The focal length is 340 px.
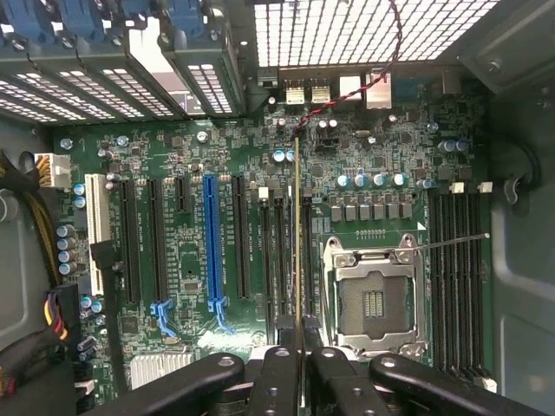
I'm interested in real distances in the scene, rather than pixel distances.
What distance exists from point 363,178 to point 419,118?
0.208 ft

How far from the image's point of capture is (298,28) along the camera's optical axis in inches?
6.63

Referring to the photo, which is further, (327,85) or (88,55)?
(327,85)

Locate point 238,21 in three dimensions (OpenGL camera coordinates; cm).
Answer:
(-1.8, 8.9, -15.8)

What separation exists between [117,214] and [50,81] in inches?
4.34

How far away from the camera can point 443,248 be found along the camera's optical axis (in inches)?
10.03

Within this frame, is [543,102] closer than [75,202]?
Yes

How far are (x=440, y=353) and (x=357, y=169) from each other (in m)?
0.152

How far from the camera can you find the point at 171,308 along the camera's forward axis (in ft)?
0.832

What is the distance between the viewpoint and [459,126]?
0.255 meters

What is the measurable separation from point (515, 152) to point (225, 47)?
206 mm

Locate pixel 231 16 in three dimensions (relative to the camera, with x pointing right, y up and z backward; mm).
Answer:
(-20, 89, -154)

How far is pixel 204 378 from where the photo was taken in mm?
92

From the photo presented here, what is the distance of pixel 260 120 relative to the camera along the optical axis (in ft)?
0.829

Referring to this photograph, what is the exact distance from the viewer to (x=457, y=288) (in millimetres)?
255

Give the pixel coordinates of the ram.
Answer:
(297, 235)

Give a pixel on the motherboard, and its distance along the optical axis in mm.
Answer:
(187, 160), 253 mm

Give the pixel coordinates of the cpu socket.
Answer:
(375, 299)

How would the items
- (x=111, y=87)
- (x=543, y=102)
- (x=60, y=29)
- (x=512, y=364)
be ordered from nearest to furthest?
1. (x=60, y=29)
2. (x=111, y=87)
3. (x=543, y=102)
4. (x=512, y=364)

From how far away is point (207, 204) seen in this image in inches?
9.64
